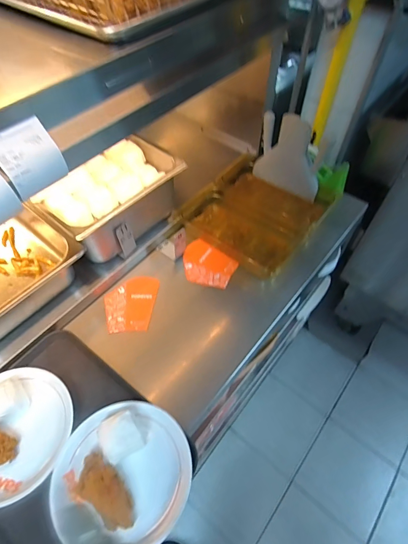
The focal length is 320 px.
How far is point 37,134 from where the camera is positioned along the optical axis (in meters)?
0.44

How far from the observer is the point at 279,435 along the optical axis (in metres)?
1.31

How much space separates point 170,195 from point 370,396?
121.2 centimetres

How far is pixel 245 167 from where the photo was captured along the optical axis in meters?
0.97

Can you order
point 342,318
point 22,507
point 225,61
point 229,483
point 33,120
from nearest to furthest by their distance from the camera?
point 33,120
point 22,507
point 225,61
point 229,483
point 342,318

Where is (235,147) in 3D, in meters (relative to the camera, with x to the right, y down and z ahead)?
(0.102, -0.399, 1.039)

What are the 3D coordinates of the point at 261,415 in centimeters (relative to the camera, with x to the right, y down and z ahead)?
(23.6, 59.1, 134.0)

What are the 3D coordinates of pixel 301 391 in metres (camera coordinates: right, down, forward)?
(0.418, 0.516, 1.397)

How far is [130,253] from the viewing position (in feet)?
2.58

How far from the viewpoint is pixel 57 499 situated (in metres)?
0.51

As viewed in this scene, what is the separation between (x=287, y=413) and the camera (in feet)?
4.45

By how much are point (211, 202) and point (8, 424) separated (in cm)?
68.5

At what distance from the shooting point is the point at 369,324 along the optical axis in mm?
1409

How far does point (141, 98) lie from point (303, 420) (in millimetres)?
1307

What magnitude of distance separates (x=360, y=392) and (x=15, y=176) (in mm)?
1481

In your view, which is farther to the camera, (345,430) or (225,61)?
(345,430)

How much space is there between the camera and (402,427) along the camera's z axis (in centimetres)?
133.2

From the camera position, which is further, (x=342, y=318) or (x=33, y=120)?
(x=342, y=318)

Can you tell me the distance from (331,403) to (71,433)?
1135 millimetres

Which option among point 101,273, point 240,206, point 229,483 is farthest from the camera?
point 229,483

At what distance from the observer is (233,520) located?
114.1 cm

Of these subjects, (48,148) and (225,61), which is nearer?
(48,148)

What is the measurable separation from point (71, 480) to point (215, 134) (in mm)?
1000
